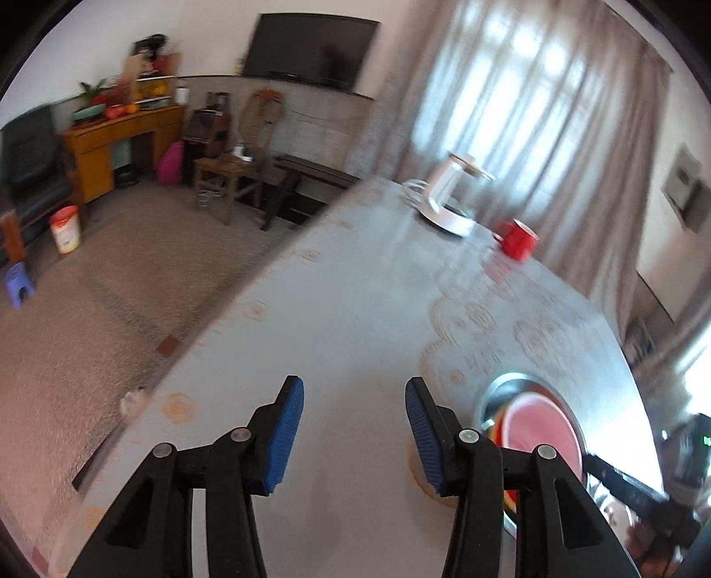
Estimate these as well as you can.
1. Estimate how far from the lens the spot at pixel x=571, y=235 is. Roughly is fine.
133 cm
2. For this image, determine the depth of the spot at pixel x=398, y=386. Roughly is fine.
24 cm
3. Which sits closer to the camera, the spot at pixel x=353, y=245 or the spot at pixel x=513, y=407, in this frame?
the spot at pixel x=513, y=407
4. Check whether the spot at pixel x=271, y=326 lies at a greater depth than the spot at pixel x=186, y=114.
no
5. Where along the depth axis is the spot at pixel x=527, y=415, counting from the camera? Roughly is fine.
20 cm
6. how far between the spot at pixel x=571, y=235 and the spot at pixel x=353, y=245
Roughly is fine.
176 cm
